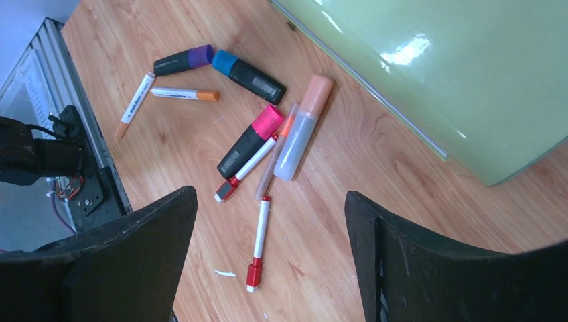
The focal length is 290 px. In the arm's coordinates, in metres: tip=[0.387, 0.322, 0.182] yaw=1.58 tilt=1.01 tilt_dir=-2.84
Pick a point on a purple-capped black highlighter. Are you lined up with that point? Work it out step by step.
Purple-capped black highlighter: pixel (195, 57)
Spot straight below the gripper: (342, 186)
Error right in the image ≈ -0.184 m
Error up in the image ≈ 0.166 m
Image right, in the arm's axes = (cos(yaw), sin(yaw)) = (cos(1.58), sin(1.58)) = (-0.009, 1.000)
Image up, in the arm's axes = (-sin(yaw), cos(yaw)) = (-1.000, -0.009)
Move = error right * image right + error up * image up = -0.184 * (-0.009, 1.000) + 0.166 * (-1.000, -0.009) = (-0.164, -0.185) m
New position = tip + move = (0.387, 0.322) + (-0.164, -0.185) = (0.223, 0.137) m
Distance to move = sqrt((-0.164)^2 + (-0.185)^2) = 0.247 m
Lined up (within 0.02 m)? 0.247 >= 0.02, so no
